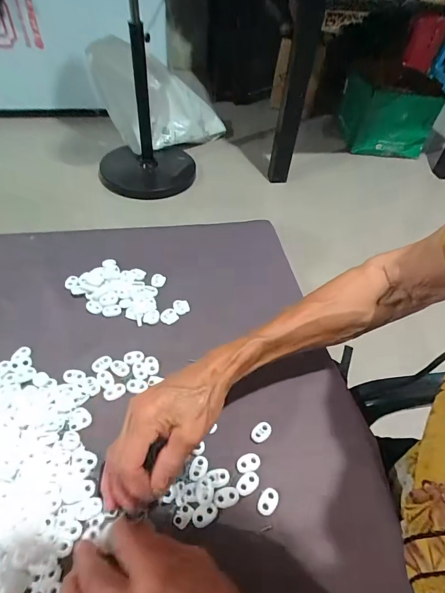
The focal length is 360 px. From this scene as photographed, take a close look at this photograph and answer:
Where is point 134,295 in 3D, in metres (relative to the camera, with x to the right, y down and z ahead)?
(-0.112, -0.001, 0.460)

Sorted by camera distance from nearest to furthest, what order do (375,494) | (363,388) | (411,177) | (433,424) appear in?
(433,424)
(375,494)
(363,388)
(411,177)

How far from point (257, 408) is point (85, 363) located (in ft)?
0.64

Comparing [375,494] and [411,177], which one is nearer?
[375,494]

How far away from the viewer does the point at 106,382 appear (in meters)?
0.38

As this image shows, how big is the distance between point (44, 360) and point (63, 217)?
163.8 centimetres

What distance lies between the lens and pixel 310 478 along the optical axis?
337mm

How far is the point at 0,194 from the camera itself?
1.68 meters

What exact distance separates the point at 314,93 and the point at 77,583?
6.537ft

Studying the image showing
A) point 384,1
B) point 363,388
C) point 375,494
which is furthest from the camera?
point 384,1

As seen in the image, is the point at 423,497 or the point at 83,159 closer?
the point at 423,497

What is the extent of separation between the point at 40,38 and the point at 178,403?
1.72 metres

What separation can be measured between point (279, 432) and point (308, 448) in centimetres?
3.2

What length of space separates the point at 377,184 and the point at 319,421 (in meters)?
1.75

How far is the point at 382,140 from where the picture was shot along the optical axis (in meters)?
1.70

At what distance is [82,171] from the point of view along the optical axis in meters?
1.65

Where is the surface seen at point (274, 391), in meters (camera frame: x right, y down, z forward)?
(0.057, 0.103, 0.392)

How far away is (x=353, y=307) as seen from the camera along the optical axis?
13.71 inches

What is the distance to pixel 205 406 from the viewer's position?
28.6cm

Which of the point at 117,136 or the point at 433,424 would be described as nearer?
the point at 433,424

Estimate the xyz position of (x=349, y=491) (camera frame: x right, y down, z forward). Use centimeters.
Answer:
(11.8, 18.2, 33.6)

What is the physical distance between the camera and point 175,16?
1.73 m

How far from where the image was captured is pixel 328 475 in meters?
0.34
